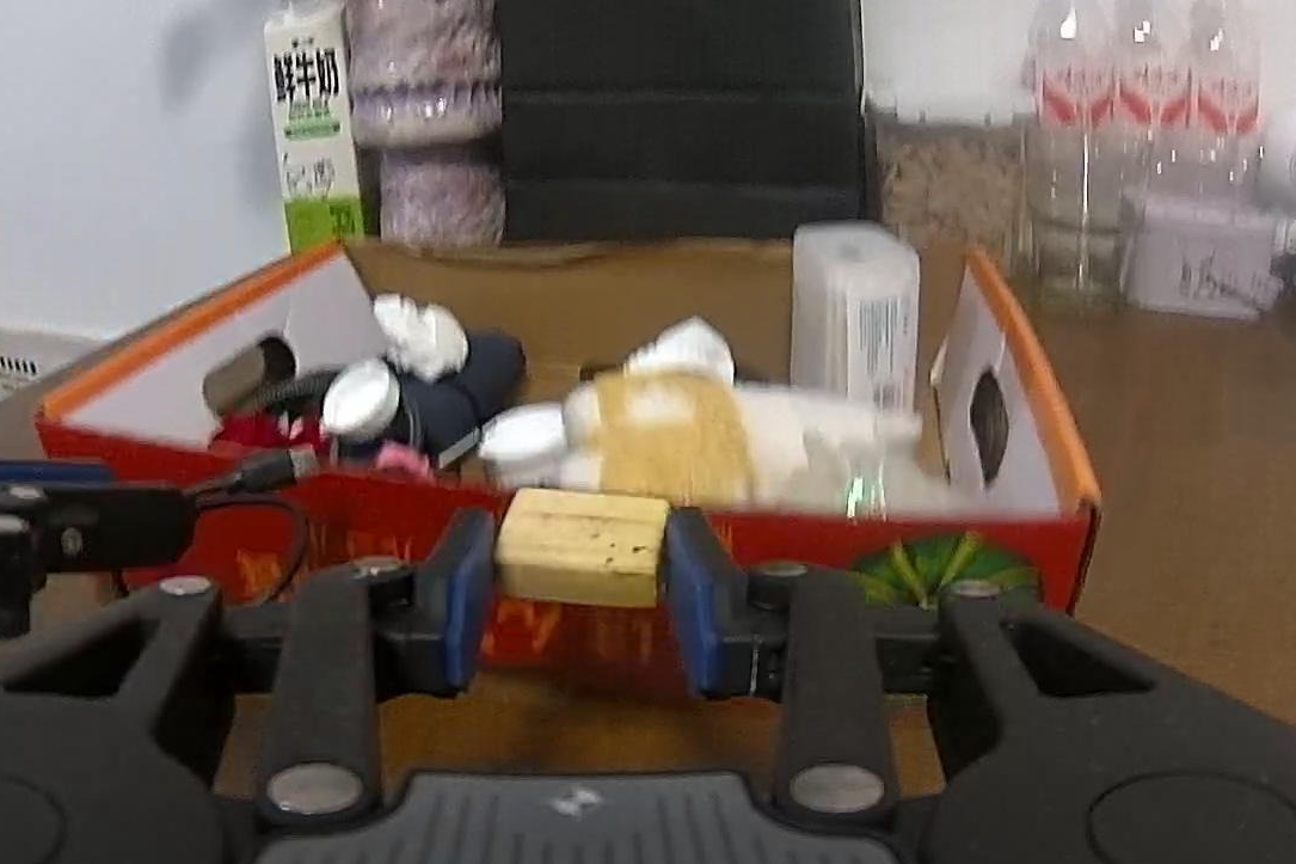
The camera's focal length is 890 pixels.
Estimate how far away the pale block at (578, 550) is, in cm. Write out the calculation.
True size ≈ 1.4 cm
Opposite edges: (574, 605), (582, 515)
Size in pixels = √((582 - 574)² + (605 - 515)²) = 90 px
Depth = focal length · true size / size in pixels = 890 · 1.4 / 90 = 13.8 cm
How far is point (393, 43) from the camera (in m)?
0.646
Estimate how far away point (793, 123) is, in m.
0.572
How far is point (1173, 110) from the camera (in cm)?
52.8
